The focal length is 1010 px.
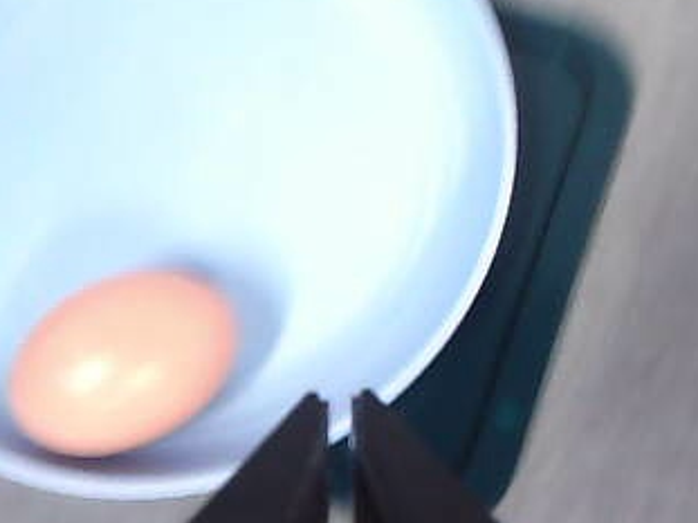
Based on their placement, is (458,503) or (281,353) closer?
(458,503)

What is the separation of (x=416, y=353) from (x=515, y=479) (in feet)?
0.16

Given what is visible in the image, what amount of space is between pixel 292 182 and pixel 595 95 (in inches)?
3.81

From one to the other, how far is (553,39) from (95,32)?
145mm

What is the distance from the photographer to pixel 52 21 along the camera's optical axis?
0.32 metres

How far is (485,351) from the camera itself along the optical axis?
11.48 inches

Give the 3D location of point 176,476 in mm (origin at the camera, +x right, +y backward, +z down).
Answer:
(-43, -258, 53)

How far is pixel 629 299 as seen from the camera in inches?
11.76

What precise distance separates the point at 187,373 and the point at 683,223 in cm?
15.3

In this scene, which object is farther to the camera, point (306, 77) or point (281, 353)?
point (306, 77)

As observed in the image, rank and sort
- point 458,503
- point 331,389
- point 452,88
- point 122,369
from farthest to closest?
1. point 452,88
2. point 331,389
3. point 122,369
4. point 458,503

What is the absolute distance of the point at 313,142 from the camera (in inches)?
12.04

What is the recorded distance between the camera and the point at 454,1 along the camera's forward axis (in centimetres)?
29.5

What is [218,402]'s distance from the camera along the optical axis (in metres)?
0.28

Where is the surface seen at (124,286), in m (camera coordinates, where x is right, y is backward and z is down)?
(-0.057, -0.259, 0.006)

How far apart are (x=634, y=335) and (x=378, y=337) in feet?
0.25

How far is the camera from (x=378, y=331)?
0.28m

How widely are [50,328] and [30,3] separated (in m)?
0.12

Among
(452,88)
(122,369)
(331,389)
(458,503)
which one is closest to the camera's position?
(458,503)

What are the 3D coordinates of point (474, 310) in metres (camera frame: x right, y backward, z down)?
(0.036, -0.295, 0.014)

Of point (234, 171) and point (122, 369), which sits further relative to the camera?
point (234, 171)

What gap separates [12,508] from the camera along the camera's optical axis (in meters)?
0.29

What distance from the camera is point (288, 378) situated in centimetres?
28.5
